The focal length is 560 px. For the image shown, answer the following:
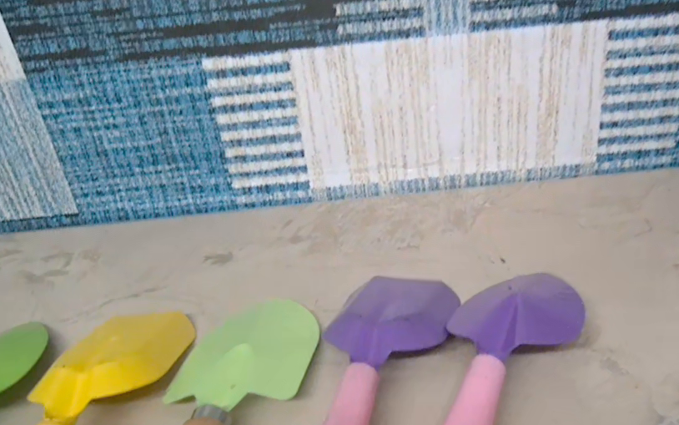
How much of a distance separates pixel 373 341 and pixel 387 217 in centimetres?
16.8

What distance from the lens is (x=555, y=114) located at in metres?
0.47

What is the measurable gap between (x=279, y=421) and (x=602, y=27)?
366 millimetres

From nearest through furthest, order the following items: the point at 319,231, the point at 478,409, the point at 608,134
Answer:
the point at 478,409 → the point at 319,231 → the point at 608,134

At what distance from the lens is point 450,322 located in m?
0.29

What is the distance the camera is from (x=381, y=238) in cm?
41.0

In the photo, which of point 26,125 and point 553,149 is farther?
point 26,125

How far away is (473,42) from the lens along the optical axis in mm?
451

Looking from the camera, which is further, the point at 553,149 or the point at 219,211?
the point at 219,211

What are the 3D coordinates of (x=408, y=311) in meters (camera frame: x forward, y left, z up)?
(0.296, -0.038, -0.050)

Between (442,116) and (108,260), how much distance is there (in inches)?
11.08

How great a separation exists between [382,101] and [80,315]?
0.27m

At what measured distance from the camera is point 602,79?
0.45 m

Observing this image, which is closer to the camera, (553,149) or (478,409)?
(478,409)

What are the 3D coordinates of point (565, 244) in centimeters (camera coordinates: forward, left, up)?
(37.1, -15.6, -2.0)

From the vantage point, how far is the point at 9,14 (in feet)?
1.57

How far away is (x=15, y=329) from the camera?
0.36 metres

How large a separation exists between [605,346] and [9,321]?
0.37 metres

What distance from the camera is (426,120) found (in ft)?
1.57

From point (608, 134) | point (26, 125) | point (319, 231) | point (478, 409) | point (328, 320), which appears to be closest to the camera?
point (478, 409)

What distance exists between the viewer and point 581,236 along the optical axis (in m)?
0.38

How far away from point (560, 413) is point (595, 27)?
30.5 cm

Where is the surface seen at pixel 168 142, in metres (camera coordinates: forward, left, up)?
(0.508, 0.141, 0.052)
